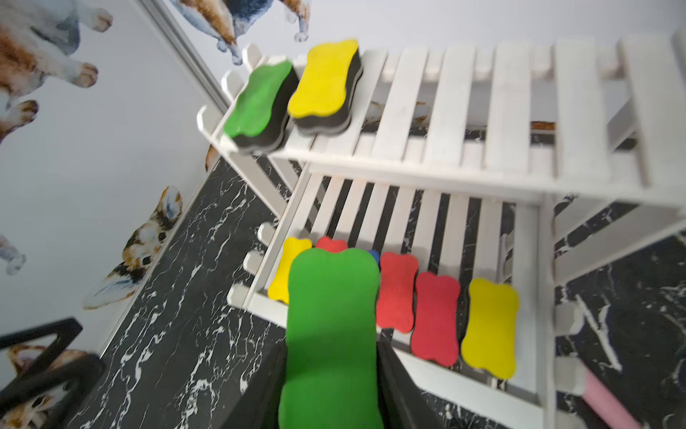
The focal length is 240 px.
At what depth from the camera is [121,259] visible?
54.6 centimetres

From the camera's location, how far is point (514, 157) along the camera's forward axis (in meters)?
0.126

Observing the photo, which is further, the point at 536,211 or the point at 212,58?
the point at 212,58

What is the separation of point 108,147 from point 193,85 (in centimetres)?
25.9

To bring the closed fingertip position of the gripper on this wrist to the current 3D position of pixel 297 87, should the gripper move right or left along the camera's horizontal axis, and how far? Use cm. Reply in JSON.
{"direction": "left", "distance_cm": 3.2}

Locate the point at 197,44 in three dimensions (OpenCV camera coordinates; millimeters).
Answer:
(-321, -385, 571)

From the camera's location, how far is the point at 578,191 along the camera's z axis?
115 mm

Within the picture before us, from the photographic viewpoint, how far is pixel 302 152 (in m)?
0.172

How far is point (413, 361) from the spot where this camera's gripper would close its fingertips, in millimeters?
151

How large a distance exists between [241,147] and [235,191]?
43.6 centimetres

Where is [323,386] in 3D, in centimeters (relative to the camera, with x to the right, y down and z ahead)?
(-0.3, 5.3, 8.0)

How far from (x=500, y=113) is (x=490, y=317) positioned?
0.509ft

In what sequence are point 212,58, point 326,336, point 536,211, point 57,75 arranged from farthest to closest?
point 212,58 > point 57,75 > point 536,211 > point 326,336

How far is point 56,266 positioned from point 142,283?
0.530 feet

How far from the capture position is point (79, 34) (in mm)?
424

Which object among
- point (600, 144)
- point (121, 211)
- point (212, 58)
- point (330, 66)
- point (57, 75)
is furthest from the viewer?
point (212, 58)

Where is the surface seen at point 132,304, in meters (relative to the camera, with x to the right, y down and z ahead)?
(-0.419, 0.169, 0.504)

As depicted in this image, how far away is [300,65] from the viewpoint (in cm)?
21.1

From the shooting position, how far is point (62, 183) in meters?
0.437

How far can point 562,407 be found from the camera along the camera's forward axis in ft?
0.904

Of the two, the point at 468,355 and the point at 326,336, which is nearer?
the point at 326,336

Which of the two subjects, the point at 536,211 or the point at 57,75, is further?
the point at 57,75

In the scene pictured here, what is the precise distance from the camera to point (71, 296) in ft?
1.558

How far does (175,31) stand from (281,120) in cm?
59.6

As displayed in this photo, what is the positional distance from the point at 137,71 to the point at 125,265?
0.404 m

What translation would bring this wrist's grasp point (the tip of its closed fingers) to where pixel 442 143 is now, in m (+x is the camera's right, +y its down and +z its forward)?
(0.060, -0.091, 0.046)

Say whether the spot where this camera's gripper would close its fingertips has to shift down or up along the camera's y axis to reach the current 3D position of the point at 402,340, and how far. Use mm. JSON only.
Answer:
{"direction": "down", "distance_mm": 56}
